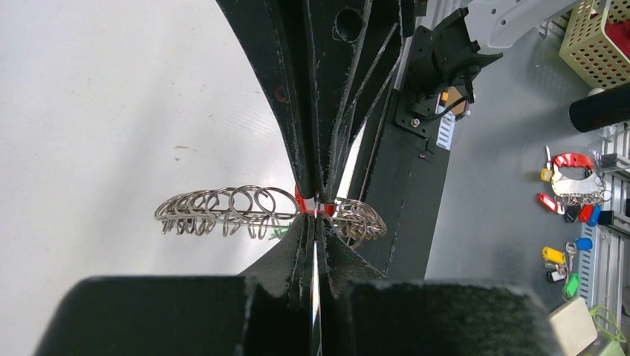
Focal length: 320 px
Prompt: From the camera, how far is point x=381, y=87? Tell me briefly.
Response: Depth: 147 millimeters.

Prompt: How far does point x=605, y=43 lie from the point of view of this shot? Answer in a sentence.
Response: Point x=605, y=43 sits about 605 millimeters away.

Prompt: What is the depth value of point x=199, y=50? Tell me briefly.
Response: 435 millimeters.

